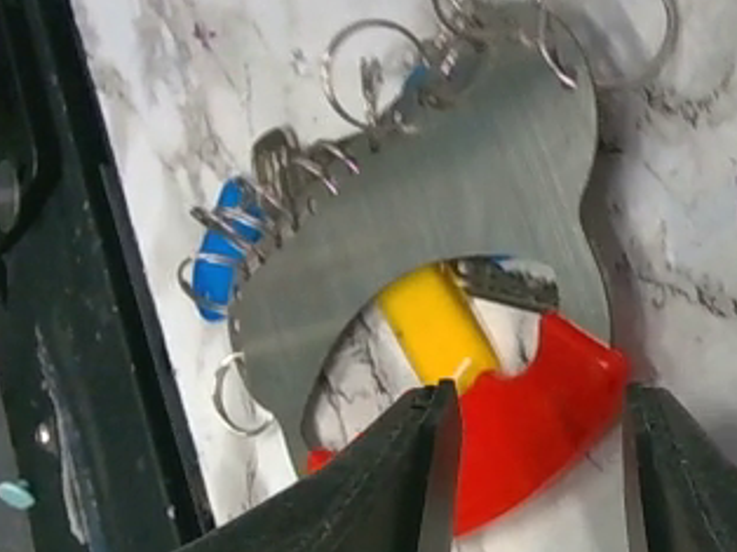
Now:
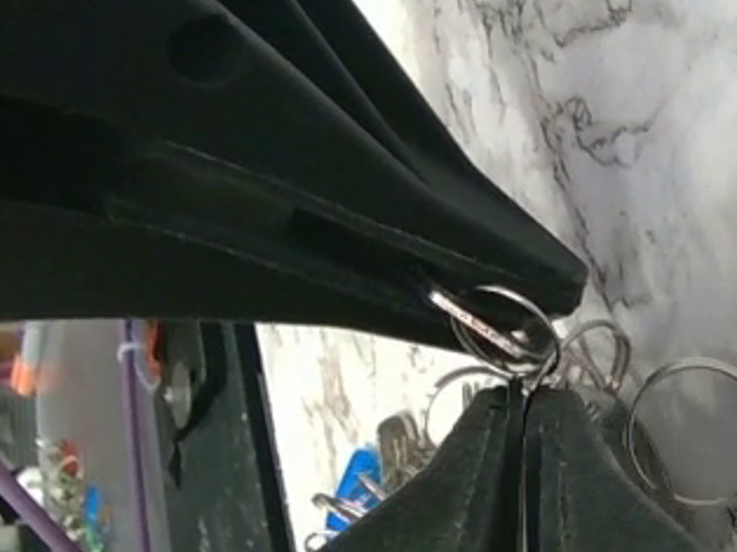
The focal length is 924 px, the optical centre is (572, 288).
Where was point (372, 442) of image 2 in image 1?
[246, 168]
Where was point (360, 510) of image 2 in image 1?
[236, 243]
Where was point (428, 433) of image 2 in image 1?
[315, 135]
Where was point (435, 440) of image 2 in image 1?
[323, 140]
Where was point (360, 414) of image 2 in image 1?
[232, 146]
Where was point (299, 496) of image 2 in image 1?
[160, 258]
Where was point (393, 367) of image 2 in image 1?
[272, 82]
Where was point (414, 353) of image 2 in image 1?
[296, 60]
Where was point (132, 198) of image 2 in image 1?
out of view
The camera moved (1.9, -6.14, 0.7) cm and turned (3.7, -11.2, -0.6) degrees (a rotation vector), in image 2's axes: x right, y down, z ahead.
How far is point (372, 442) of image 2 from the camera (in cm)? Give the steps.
Match in image 1: (246, 168)
Lens distortion: small
Corrected for the turn = (246, 168) rotated by (-3.7, 11.2, 0.6) degrees = (441, 230)
Parallax in y = 230 - 442 = -212 px
Pixels from centre = 230 - 288 = -58 px
Depth = (focal length · move down - pixels from centre · move ahead) / parallax = (924 · (-6.14) - (-58) · 0.7) / (-212) = (-5673.36 - (-40.6)) / (-212) = -5632.76 / (-212) = 26.6 cm
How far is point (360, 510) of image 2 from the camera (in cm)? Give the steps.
Match in image 1: (236, 243)
Lens distortion: small
Corrected for the turn = (236, 243) rotated by (-3.7, 11.2, 0.6) degrees = (430, 301)
Parallax in y = 301 - 510 = -209 px
Pixels from centre = 301 - 288 = 13 px
Depth = (focal length · move down - pixels from centre · move ahead) / parallax = (924 · (-6.14) - 13 · 0.7) / (-209) = (-5673.36 - 9.1) / (-209) = -5682.46 / (-209) = 27.2 cm
